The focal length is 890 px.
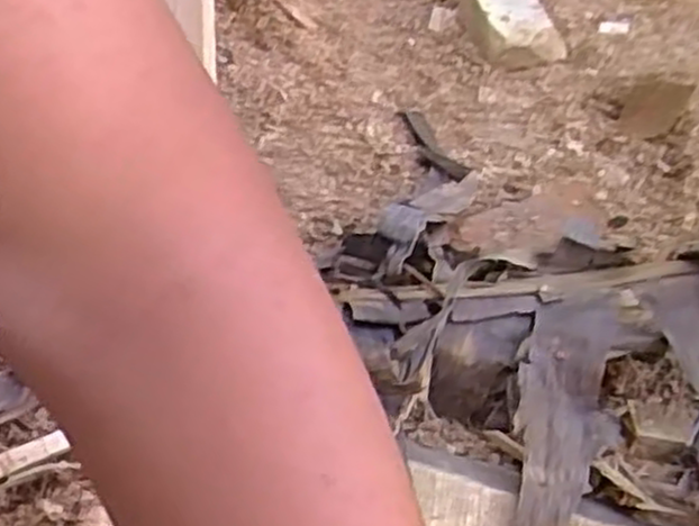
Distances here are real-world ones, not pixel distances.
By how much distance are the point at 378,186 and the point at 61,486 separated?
28.2cm

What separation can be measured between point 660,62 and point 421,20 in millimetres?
190

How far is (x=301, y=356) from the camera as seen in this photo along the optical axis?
0.212 metres

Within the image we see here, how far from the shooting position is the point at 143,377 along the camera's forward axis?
8.07 inches

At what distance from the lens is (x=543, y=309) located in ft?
1.735

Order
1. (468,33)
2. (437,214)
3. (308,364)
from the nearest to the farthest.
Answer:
(308,364) < (437,214) < (468,33)

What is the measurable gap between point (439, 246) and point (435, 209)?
0.096 feet

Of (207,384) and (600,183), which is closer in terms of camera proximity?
(207,384)

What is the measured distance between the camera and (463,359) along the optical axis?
516 mm

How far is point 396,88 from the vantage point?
680 millimetres

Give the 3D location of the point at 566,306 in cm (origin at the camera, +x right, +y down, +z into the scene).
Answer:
(12.7, 2.5, 52.9)

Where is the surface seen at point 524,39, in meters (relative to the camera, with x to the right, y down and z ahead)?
(0.135, -0.172, 0.692)

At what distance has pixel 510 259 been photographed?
0.531 meters

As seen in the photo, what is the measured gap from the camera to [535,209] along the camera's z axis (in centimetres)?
59.1

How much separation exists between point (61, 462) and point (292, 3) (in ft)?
1.375

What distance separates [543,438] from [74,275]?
1.138ft

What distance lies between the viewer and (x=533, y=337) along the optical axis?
520 mm

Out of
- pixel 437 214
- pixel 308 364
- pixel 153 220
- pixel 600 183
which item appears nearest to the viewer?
pixel 153 220

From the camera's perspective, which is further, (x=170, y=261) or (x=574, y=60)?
(x=574, y=60)

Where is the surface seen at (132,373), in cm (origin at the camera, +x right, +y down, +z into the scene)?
(-5.1, 2.6, 20.6)

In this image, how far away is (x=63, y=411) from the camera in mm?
226

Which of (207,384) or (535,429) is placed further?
(535,429)

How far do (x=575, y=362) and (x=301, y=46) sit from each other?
33.1cm
